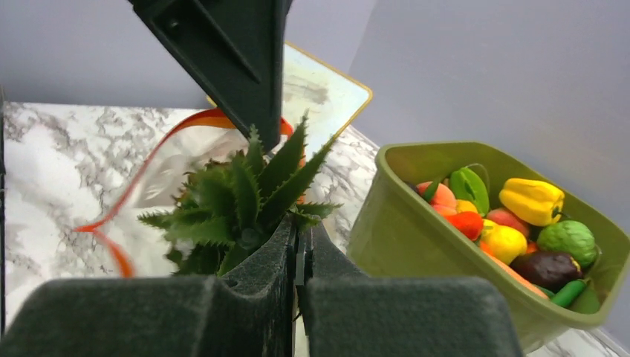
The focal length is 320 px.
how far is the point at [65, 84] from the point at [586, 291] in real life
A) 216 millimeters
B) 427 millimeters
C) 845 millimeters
C)
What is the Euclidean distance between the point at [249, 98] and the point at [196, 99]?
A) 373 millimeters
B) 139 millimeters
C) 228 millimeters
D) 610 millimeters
D)
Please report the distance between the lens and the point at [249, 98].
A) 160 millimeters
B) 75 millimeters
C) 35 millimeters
A)
